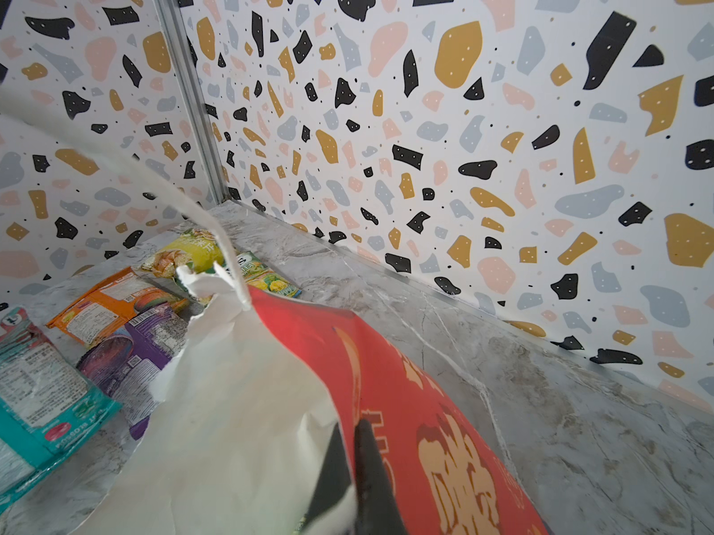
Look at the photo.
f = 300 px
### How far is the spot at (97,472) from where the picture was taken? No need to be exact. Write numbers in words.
thirty-two centimetres

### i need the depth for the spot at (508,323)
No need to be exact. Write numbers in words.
fifty-one centimetres

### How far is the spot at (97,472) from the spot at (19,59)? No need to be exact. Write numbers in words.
fifty-nine centimetres

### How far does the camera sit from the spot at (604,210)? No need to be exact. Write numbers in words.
thirty-six centimetres

